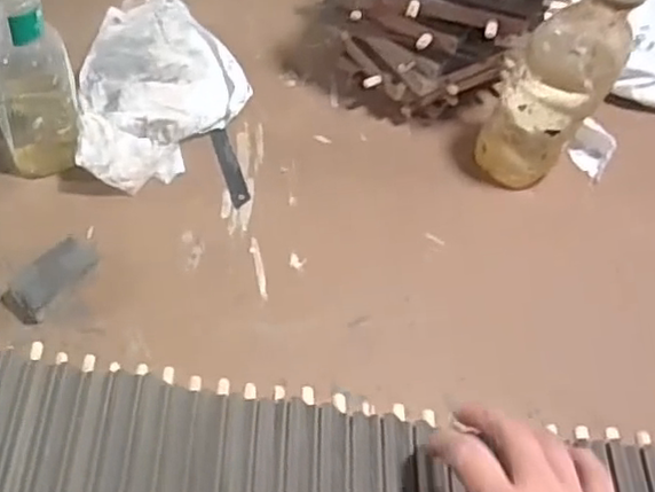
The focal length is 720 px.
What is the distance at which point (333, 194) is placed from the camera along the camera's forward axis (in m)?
0.683

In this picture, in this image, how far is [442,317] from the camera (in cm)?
64.7

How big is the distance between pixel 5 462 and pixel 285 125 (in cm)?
43.4

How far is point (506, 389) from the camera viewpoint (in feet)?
2.008

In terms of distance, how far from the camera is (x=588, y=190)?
73.5 centimetres

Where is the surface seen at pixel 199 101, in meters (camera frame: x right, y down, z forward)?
(-0.127, -0.140, 0.695)

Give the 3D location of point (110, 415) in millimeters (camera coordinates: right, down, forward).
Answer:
(-134, 105, 427)

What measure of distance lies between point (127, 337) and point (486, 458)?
0.968ft

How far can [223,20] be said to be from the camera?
0.810 m

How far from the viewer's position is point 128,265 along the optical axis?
60.7 centimetres

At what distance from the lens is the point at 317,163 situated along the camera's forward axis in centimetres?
69.9

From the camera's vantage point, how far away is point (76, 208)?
0.631m

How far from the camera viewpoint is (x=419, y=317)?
63.8 centimetres

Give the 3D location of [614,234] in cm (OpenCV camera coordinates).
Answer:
(24.5, -0.9, 72.0)

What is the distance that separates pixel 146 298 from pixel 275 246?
0.400ft

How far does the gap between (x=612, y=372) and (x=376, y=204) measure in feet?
0.757

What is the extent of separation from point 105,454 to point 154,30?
44.5cm
